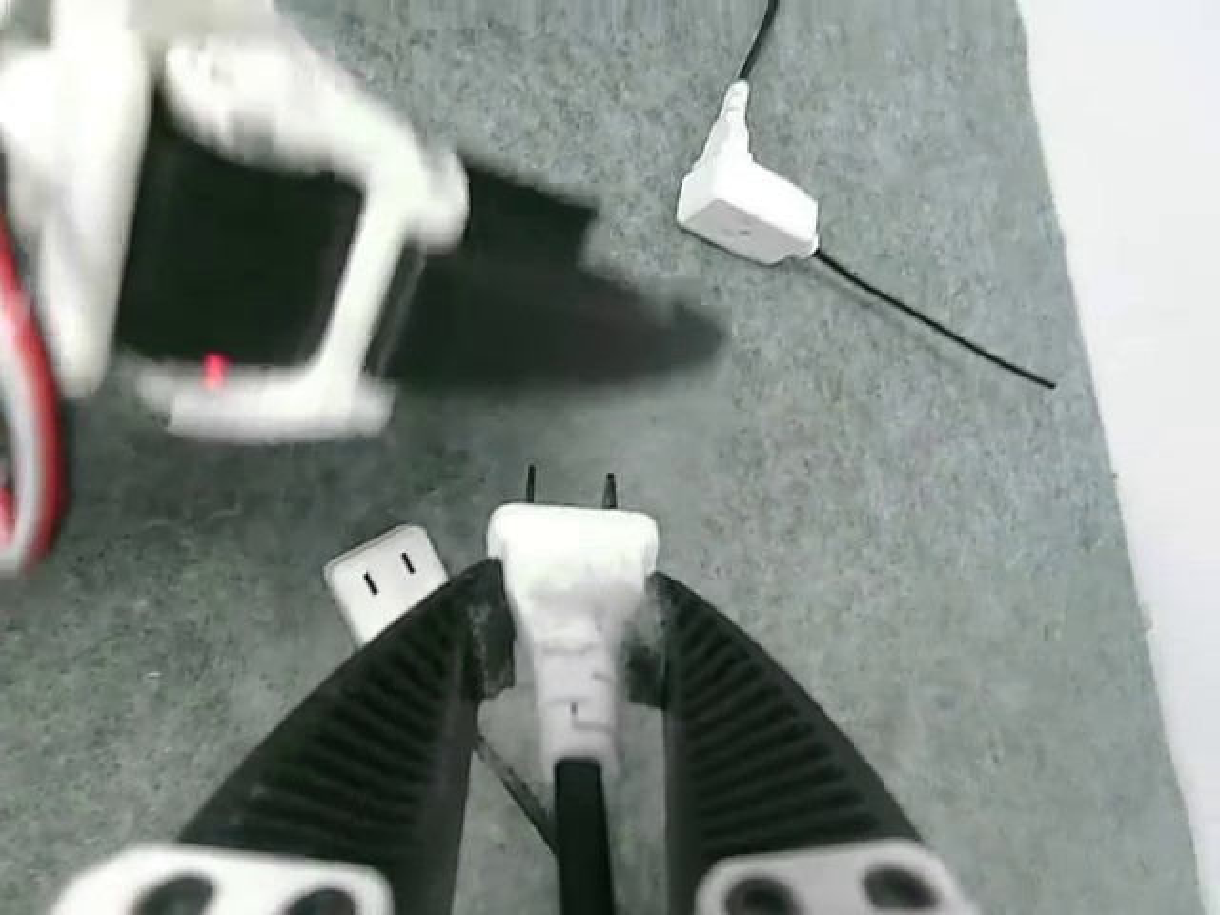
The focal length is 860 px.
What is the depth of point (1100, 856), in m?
0.394
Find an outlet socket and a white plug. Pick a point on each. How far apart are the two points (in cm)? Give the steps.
Outlet socket: pixel (387, 578), depth ~ 27.1 cm
White plug: pixel (574, 551), depth ~ 12.5 cm
Difference across the image ~ 6.8 cm
Depth difference = 27.1 - 12.5 = 14.6 cm
Total distance = sqrt(difference across the image**2 + depth difference**2) = sqrt(6.8**2 + 14.6**2) = 16.1 cm
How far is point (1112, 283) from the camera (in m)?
0.456
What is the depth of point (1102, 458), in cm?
43.7
